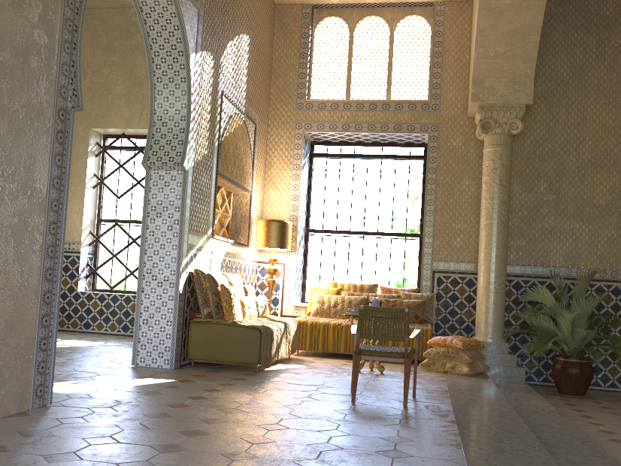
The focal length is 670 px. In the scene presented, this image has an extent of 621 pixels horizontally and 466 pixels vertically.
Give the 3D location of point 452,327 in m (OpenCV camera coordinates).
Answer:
(3.09, 2.05, 14.40)

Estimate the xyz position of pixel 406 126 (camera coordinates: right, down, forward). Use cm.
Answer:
(214, -237, 1498)

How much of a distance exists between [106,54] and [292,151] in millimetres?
5317

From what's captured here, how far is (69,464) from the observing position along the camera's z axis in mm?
4723

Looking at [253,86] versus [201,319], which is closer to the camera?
[201,319]

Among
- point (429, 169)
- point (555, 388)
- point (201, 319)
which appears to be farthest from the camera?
point (429, 169)

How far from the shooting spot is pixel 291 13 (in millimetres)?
15685

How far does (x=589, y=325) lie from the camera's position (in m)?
12.8

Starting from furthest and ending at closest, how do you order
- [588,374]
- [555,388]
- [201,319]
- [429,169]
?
[429,169] > [555,388] > [588,374] > [201,319]

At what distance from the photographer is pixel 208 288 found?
10.8 meters

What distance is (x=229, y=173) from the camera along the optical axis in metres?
12.7

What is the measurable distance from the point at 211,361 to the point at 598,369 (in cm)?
828

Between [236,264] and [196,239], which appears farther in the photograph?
[236,264]

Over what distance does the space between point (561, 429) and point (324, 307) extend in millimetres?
6555

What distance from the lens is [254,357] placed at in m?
10.4

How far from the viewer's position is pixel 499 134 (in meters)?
13.7

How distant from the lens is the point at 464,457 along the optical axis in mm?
5698

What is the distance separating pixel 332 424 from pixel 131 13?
510 inches

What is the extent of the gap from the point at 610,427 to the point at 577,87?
775 cm

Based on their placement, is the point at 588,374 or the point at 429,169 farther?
the point at 429,169

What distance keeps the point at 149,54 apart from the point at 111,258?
720 centimetres

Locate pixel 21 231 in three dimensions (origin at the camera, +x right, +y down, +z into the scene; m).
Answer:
(-2.74, -0.02, 6.28)

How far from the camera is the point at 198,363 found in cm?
1121
